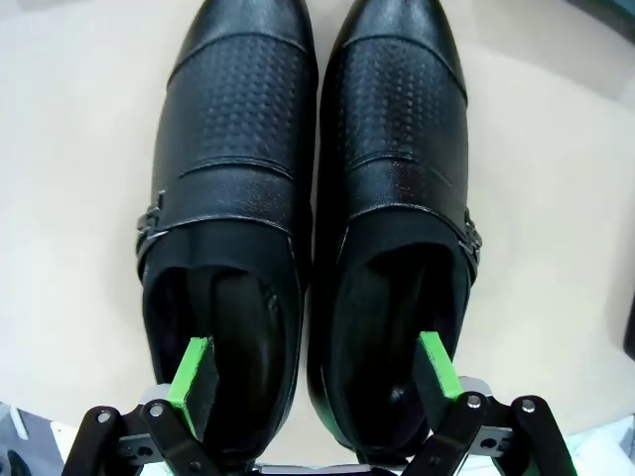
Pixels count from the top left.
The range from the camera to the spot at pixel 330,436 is 0.257 m.
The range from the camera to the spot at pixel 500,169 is 0.226 m.
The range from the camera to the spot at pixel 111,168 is 0.204 m.
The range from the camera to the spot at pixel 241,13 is 0.154 m.
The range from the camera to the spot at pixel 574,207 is 0.237 m.
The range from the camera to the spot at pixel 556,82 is 0.216 m.
